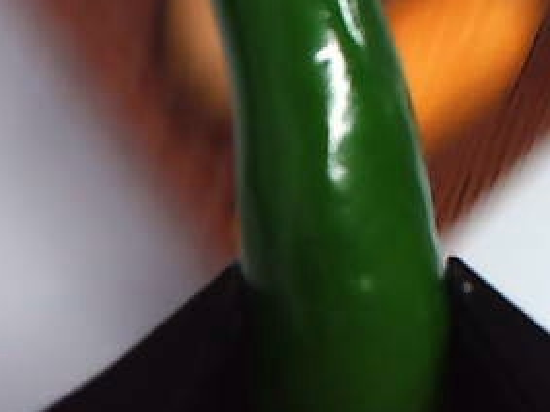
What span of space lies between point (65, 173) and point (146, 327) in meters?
0.075

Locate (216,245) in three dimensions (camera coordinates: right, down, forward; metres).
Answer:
(-0.019, 0.013, 0.297)

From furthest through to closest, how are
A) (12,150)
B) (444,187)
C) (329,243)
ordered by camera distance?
(12,150)
(444,187)
(329,243)

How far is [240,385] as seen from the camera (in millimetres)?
117

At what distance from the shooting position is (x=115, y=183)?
1.261 ft

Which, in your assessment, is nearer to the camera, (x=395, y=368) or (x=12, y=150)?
(x=395, y=368)

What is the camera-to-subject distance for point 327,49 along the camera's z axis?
0.336ft

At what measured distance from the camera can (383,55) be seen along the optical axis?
10.6 centimetres

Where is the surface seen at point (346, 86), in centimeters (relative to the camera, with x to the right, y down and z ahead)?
(0.8, -1.4, 10.2)

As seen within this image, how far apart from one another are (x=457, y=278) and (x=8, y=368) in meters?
0.267

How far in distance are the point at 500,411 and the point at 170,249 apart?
0.288m

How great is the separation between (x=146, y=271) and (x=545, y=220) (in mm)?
188

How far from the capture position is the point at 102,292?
36.7 centimetres

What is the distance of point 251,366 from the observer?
0.110 meters

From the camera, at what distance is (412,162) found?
4.21 inches

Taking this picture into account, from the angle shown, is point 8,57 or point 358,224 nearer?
point 358,224

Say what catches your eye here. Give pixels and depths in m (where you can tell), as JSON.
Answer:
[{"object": "corn", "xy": [481, 22]}, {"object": "glossy green cucumber", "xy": [317, 131], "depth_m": 0.102}]

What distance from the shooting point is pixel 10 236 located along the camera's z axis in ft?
1.211
